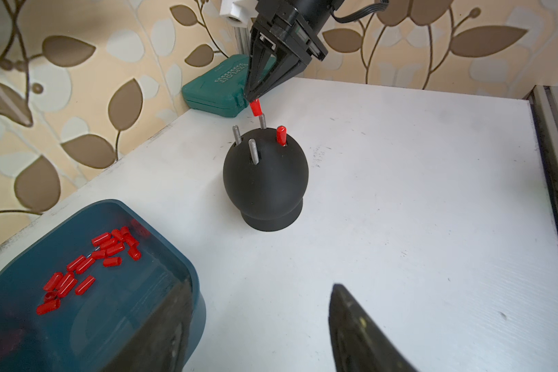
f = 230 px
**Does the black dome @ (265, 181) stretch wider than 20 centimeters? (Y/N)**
N.

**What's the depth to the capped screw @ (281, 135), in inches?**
About 10.8 inches.

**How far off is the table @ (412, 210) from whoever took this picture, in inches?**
Roughly 12.2 inches.

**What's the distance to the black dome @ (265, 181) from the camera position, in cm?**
Somewhere near 26.4 centimeters.

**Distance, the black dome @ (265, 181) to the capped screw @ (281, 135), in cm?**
Straight line: 5.5 centimeters.

